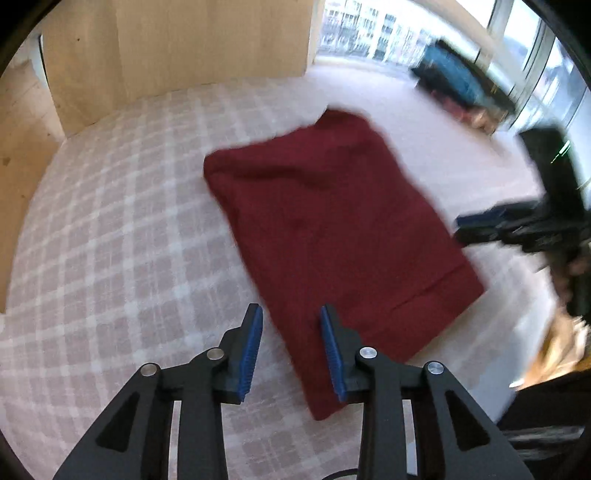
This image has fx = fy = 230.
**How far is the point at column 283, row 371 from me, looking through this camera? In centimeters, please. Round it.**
About 14 cm from the camera.

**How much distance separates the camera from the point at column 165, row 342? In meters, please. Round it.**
I'd estimate 0.13 m.

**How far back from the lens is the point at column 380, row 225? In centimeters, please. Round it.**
17 cm or so.

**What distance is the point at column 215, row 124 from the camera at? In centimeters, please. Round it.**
Maybe 25 cm.

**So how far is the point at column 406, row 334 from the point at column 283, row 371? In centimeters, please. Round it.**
9 cm

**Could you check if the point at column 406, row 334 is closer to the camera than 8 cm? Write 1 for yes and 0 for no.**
0

